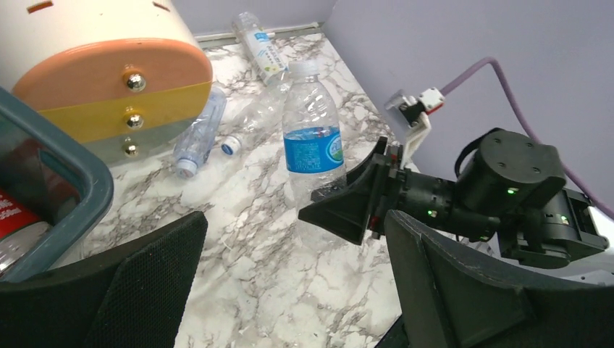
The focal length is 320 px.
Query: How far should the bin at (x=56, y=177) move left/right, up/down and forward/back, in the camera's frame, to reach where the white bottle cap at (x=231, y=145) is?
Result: 0.004 m to the right, 0.059 m up, 0.386 m forward
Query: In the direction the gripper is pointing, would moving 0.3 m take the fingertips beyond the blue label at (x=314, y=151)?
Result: Yes
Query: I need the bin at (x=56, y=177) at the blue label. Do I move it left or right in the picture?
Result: Right
